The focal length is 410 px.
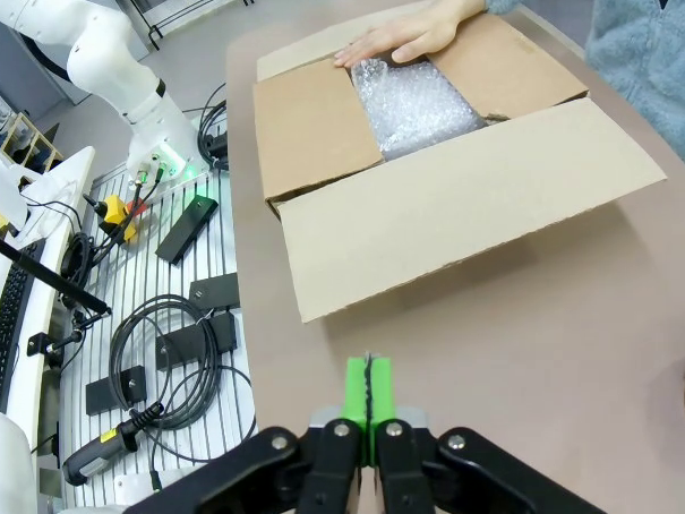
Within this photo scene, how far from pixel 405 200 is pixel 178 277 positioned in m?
0.523

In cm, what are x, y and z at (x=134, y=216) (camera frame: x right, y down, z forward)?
(-46.1, -9.2, 81.1)

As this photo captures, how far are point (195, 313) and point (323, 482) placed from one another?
1.912 ft

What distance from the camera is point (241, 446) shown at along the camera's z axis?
0.312 feet

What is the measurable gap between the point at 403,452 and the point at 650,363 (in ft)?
1.132

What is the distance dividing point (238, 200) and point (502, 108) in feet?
1.182

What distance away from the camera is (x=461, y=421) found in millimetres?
326

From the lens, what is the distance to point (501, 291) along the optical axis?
377 millimetres

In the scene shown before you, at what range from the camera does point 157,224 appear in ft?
2.628

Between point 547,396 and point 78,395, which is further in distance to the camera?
point 78,395

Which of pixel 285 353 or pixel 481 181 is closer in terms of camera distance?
pixel 481 181

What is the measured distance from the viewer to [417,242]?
12.30 inches

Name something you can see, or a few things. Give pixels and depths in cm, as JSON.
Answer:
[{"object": "black keyboard", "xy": [7, 318], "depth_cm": 69.8}, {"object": "red stop button", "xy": [135, 207], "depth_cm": 77.4}]

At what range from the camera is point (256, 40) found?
2.686ft

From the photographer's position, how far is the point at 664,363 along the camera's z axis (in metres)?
0.287

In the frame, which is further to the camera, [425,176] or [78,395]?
[78,395]

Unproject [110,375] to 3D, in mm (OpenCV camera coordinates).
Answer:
(-402, 201, 598)

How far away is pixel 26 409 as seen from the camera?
22.54 inches
